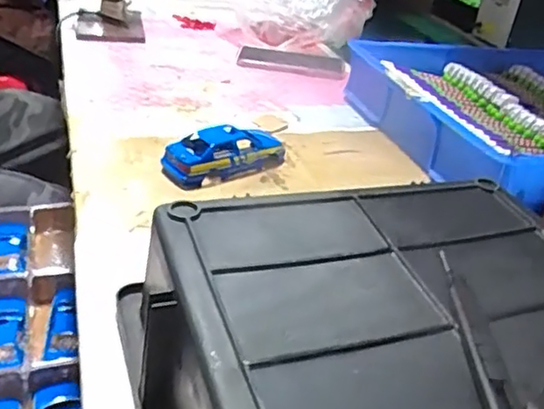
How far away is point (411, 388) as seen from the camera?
283 mm

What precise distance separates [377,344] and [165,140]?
1.394 ft

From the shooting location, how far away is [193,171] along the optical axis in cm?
58.1

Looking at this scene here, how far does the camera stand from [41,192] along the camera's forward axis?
932 mm

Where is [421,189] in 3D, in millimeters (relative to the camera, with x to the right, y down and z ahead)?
(115, -11, 442)

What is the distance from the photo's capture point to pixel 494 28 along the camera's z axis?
130.5 centimetres

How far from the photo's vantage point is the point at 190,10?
1126 millimetres

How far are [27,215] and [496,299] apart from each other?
0.707 m

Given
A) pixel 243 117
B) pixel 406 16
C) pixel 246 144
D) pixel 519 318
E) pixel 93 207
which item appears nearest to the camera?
pixel 519 318

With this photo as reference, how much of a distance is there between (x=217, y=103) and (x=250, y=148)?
16.5 cm

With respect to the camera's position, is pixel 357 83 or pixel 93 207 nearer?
pixel 93 207

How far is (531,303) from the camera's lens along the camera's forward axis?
34.7cm

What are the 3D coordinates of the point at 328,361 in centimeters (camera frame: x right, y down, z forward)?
(2.8, 7.6, 28.9)

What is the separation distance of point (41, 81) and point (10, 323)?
889mm

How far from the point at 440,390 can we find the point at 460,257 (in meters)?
0.115

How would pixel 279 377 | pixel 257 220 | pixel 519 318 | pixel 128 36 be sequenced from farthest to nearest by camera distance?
pixel 128 36 → pixel 257 220 → pixel 519 318 → pixel 279 377

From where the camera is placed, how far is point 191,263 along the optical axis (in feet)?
1.099

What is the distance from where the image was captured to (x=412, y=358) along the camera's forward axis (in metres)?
0.299

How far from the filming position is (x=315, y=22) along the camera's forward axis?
38.08 inches

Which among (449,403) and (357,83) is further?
(357,83)

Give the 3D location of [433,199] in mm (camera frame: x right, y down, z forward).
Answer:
(122, -4, 436)

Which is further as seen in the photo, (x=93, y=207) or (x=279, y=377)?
(x=93, y=207)

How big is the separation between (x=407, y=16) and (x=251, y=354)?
1.278 meters
